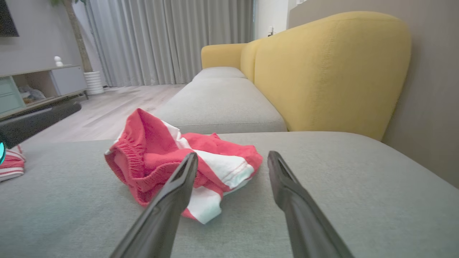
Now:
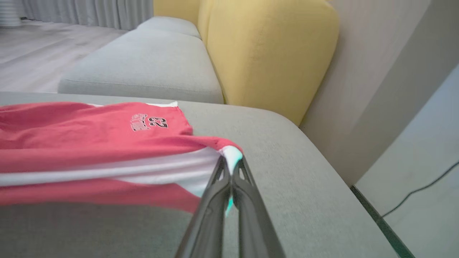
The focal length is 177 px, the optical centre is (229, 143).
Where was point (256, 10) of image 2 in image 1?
[316, 39]
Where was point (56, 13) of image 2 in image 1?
[128, 79]
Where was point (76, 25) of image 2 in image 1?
[143, 86]
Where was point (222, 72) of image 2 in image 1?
[280, 103]
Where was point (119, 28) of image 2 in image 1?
[175, 83]
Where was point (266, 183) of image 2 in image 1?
[397, 213]
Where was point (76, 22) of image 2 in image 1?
[142, 84]
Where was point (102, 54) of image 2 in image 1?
[174, 103]
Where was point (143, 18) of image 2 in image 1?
[193, 72]
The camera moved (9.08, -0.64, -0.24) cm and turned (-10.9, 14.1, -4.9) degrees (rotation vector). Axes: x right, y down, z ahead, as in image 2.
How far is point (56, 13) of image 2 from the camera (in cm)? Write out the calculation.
In image 1: (128, 79)
Lens distortion: too large to triangulate
Depth by eye: about 258.6 cm
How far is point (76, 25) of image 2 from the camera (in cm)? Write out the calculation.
In image 1: (143, 86)
Lens distortion: too large to triangulate
Depth by eye: about 266.5 cm
